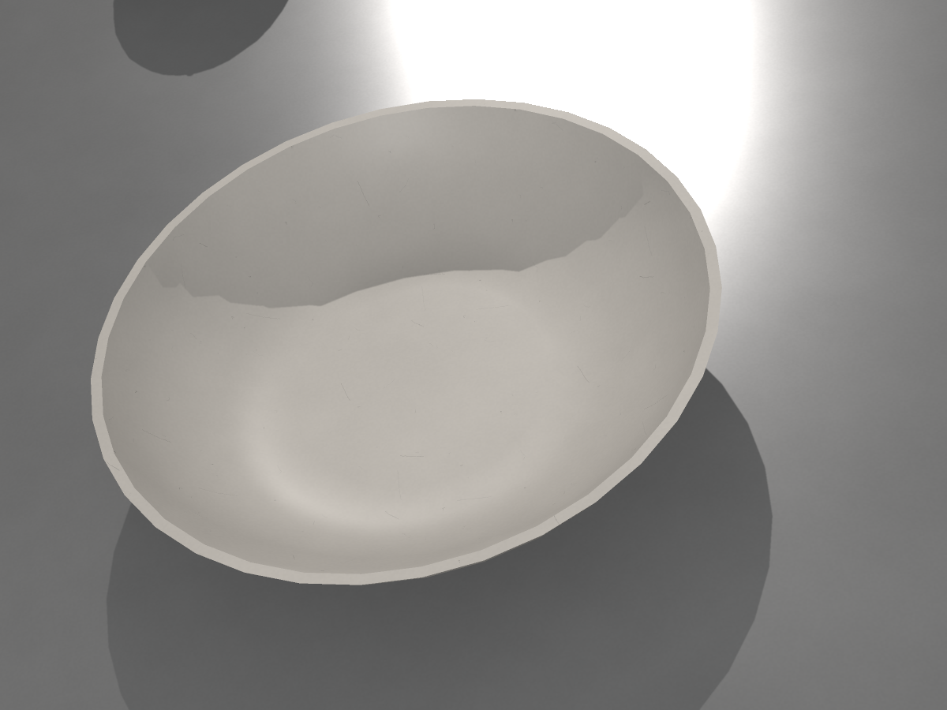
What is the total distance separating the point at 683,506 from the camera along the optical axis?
432 mm

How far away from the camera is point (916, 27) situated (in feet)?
1.748

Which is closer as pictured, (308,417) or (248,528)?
(248,528)

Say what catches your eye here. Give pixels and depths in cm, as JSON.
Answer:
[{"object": "bowl", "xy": [406, 341], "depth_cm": 48.3}]

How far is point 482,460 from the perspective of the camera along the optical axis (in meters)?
0.450

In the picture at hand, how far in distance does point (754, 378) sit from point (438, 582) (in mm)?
100

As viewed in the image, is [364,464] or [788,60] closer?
[364,464]

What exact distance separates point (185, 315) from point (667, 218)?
138 millimetres

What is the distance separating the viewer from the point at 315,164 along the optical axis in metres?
0.508

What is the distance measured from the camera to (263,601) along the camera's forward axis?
0.439m

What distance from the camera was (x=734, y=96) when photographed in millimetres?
529

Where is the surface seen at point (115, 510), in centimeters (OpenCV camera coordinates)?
(-9.8, 4.2, 46.9)

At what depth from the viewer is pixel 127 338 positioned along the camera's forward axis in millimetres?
473

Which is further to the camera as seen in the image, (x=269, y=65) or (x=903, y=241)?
(x=269, y=65)

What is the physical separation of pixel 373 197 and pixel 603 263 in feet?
0.248

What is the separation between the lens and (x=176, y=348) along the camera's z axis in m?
0.481

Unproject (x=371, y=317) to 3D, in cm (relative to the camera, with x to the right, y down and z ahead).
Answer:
(-2.9, -1.1, 49.2)

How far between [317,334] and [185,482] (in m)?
0.067
